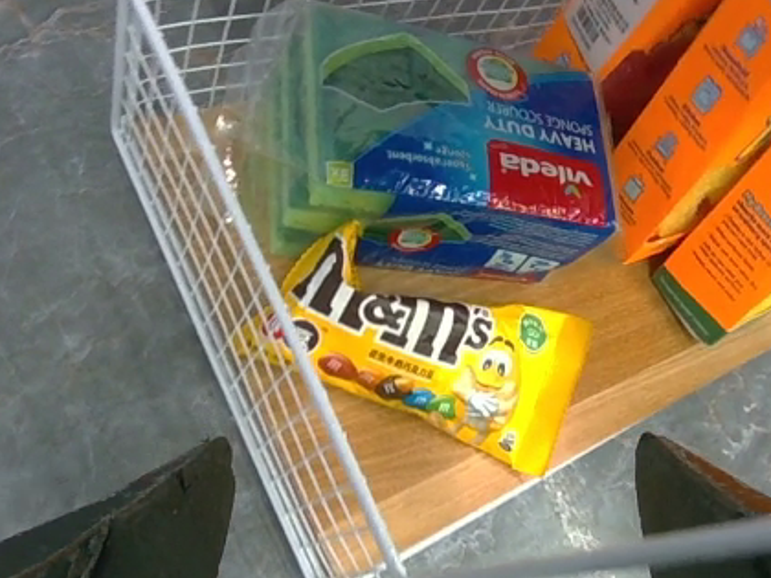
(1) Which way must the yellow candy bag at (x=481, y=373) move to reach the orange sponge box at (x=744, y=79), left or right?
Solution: right
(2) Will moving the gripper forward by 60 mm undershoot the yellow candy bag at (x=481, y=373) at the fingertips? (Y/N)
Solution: Y
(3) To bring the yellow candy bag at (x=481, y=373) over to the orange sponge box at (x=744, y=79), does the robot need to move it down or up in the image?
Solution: up
